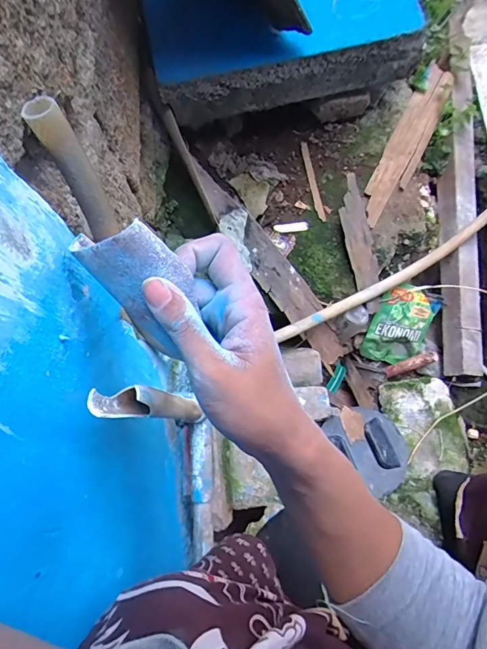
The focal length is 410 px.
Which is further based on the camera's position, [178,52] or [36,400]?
[178,52]

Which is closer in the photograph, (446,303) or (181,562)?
(181,562)

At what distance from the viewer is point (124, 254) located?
21.4 cm

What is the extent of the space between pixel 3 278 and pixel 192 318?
3.55 inches

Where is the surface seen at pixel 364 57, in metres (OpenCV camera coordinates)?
(0.176, -0.386, 0.597)

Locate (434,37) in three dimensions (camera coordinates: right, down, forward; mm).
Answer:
(334, -502, 720)

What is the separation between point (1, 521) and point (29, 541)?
0.030 m

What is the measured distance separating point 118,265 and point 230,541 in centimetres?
34.7

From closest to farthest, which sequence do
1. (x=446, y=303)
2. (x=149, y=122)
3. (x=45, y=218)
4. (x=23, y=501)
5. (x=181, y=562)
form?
(x=23, y=501) → (x=45, y=218) → (x=181, y=562) → (x=149, y=122) → (x=446, y=303)

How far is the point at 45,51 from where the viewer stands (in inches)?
11.73

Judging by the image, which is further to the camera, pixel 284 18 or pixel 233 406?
pixel 284 18

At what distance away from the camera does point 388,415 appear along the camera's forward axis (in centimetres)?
66.0

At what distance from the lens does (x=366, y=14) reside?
59.0cm

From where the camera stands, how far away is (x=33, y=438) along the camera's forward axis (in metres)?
0.200

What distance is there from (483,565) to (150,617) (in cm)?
39.8

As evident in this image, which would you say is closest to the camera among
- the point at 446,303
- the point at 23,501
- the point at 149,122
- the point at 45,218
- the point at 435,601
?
the point at 23,501

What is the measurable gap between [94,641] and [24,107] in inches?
11.82

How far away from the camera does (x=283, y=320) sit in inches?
26.61

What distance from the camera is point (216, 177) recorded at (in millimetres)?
699

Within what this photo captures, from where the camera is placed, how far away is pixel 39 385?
0.208 m

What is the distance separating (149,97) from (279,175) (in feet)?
0.774

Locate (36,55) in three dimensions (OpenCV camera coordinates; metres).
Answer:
(-0.143, -0.186, 0.284)

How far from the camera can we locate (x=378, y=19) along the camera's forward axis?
592mm
